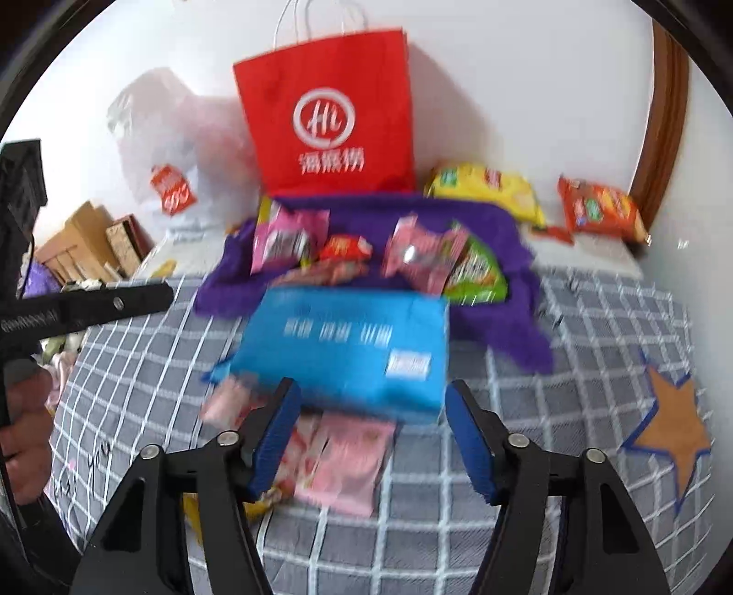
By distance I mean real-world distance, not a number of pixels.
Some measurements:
distance from the spot at column 343, row 469 to the spot at column 165, row 494: 146 mm
more distant: the spot at column 409, row 312 or the spot at column 414, row 109: The spot at column 414, row 109
the spot at column 486, row 448 depth estimate: 70 mm
the spot at column 165, row 494 depth (from camera): 49 mm
proximity winner the spot at column 531, row 191 vs the spot at column 451, row 309: The spot at column 451, row 309
the spot at column 343, row 469 camera depth: 176 mm
the spot at column 409, row 312 to the spot at column 486, row 448 dist: 138 mm
